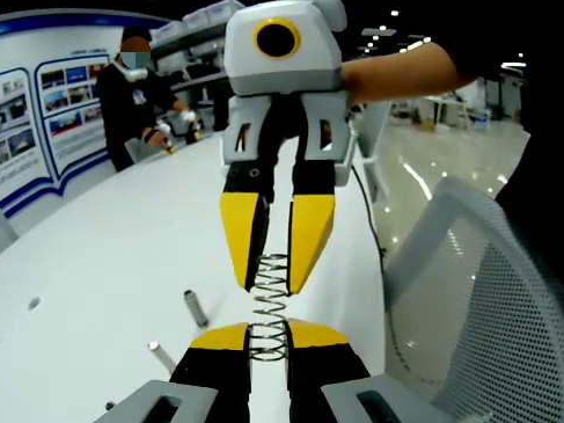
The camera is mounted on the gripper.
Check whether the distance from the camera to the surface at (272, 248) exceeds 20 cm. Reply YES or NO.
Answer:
YES
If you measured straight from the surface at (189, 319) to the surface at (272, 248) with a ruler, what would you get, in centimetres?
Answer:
18.2 cm or so.
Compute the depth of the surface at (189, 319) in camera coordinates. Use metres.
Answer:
0.284 m from the camera.
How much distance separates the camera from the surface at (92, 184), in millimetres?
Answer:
Maybe 1858 mm.
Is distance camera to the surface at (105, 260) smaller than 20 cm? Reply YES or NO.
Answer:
NO
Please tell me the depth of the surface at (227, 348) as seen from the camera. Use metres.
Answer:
Its depth is about 0.080 m.
